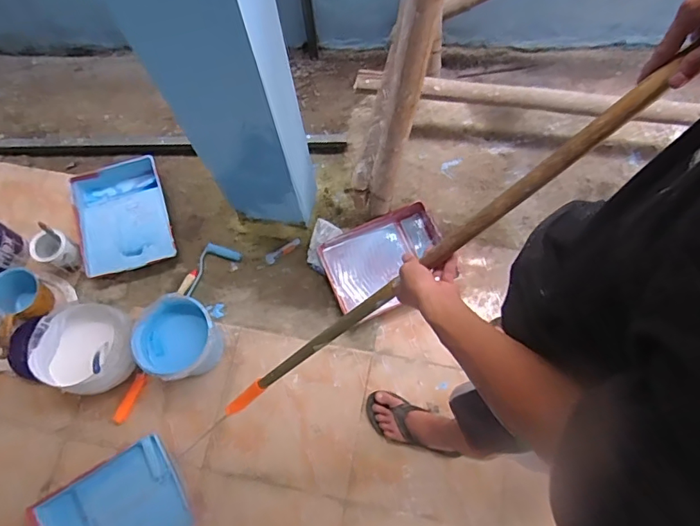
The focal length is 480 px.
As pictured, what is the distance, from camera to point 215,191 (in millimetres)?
1674

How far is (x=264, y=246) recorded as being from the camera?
5.272 feet

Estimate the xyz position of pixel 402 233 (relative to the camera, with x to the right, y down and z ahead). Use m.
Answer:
(0.169, -0.095, 1.544)

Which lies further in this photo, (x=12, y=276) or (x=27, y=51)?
(x=27, y=51)

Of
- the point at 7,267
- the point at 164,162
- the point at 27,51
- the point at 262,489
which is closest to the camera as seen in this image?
the point at 262,489

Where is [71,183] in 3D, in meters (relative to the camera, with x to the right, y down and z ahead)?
(-0.933, -0.266, 1.620)

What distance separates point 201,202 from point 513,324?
4.372 ft

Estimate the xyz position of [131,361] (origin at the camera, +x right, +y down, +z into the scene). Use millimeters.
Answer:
(-622, 278, 1375)

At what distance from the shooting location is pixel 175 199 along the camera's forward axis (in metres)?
1.661

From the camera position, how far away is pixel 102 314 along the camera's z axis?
141.8 cm

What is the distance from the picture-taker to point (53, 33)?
1.795m

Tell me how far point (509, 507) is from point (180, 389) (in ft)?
3.290

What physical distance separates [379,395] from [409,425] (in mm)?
118

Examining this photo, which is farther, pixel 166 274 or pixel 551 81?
pixel 551 81

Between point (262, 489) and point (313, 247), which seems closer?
point (262, 489)

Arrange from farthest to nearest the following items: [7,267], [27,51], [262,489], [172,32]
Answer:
[27,51] > [7,267] > [262,489] > [172,32]

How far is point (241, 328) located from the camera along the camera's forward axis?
4.930 feet

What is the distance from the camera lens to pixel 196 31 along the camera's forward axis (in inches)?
34.17

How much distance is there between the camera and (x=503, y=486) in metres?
1.367

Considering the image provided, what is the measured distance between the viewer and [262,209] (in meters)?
1.427

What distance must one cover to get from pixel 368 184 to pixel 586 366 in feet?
3.501

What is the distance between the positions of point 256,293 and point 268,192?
1.161 feet

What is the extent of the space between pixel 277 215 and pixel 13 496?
1101 mm
